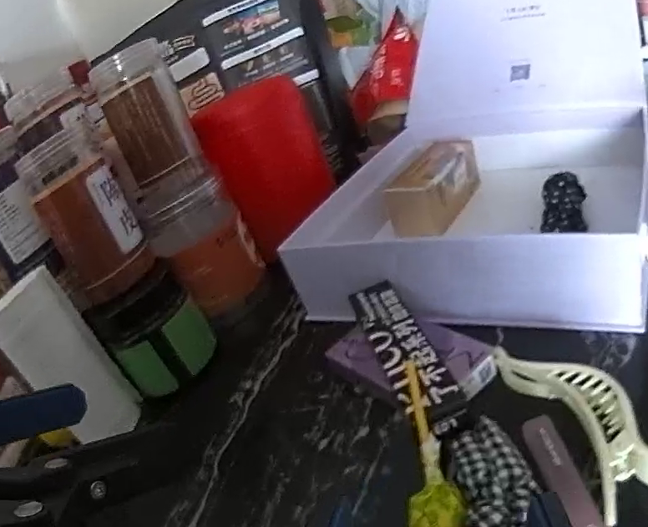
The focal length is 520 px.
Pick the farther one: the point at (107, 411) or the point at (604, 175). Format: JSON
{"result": "point at (604, 175)"}

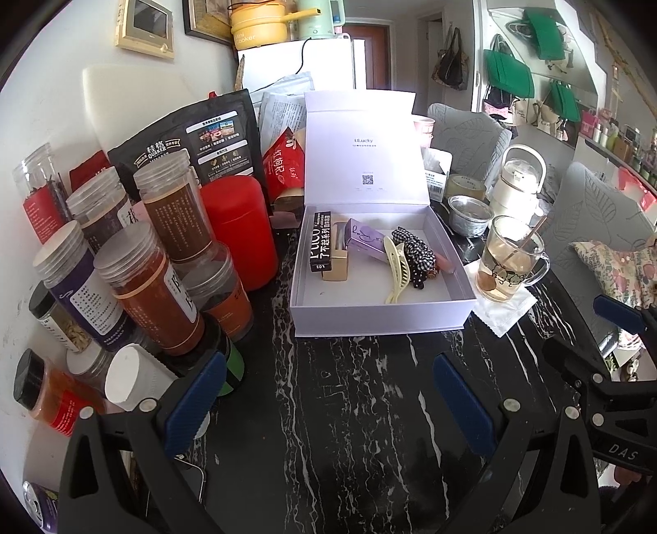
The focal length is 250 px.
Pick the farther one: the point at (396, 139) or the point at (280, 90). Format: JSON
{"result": "point at (280, 90)"}

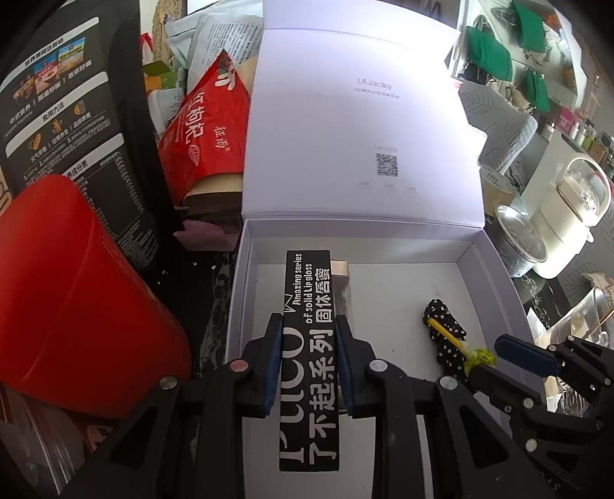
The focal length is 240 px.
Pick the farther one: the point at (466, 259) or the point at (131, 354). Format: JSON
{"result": "point at (466, 259)"}

